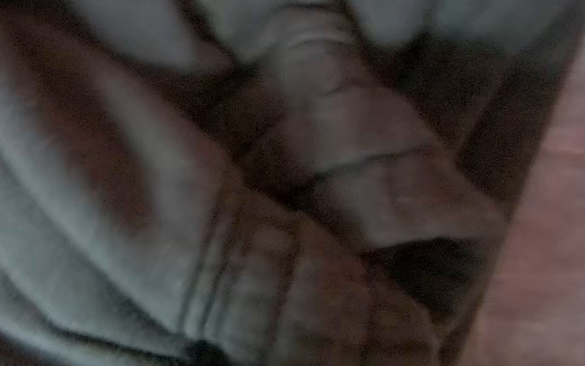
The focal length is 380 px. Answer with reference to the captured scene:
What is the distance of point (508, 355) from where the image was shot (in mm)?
104

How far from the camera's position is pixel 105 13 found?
8.0cm

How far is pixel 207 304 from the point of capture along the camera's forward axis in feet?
0.263

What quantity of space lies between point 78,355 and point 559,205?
12.0cm

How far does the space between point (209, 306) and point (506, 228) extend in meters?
0.071

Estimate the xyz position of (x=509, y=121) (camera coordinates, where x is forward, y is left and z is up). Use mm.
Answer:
(102, -49, 14)

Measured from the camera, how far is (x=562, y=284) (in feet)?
0.327

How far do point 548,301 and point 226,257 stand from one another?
0.073 metres

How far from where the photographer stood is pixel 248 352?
3.18 inches

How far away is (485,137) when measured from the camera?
104 millimetres

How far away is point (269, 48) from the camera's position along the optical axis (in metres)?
0.087

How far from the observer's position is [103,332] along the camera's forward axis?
87 mm

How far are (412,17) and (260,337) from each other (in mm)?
74

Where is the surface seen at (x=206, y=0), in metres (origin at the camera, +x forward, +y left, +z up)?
(0.083, 0.020, 0.039)

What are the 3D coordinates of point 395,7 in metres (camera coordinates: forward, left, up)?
(0.090, -0.022, 0.037)

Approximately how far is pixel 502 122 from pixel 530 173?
12mm

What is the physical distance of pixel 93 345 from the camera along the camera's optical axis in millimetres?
91

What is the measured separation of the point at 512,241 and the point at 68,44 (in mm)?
112
